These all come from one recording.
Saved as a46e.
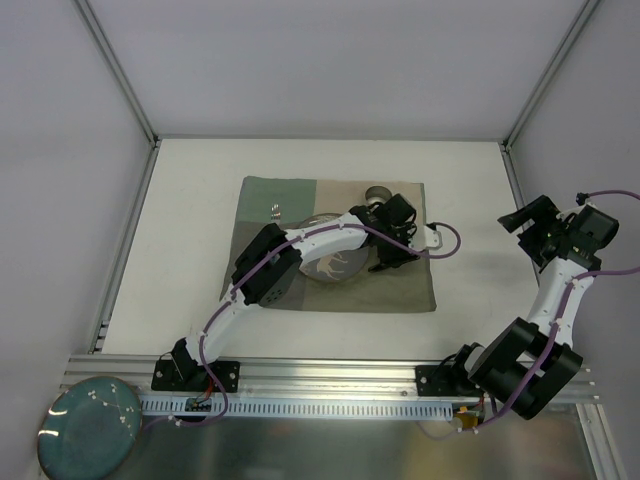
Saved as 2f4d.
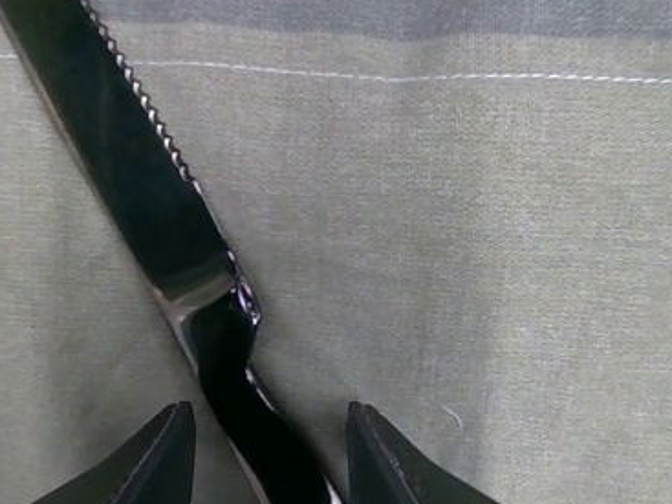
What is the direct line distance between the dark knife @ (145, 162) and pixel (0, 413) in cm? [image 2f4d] 6.2
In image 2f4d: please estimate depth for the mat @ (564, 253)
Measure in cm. 14.1
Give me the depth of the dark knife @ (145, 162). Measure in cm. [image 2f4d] 13.8
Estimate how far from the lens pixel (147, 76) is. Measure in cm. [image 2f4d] 13.9
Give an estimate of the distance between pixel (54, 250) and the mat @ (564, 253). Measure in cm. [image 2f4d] 10.0
